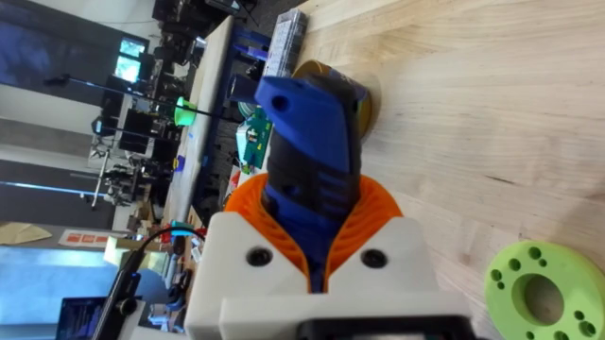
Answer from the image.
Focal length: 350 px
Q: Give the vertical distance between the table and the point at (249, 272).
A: Its height is 281 mm.
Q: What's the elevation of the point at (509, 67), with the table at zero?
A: Its height is 0 mm.
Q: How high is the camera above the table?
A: The camera is at 315 mm.
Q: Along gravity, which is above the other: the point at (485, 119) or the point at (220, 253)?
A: The point at (220, 253) is higher.
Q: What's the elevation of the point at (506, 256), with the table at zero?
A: Its height is 20 mm.
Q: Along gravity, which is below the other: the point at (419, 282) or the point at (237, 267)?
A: The point at (419, 282) is lower.
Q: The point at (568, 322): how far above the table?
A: Its height is 19 mm.
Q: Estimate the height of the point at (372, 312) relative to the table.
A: It's 262 mm up.
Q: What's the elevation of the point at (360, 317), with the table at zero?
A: Its height is 264 mm.
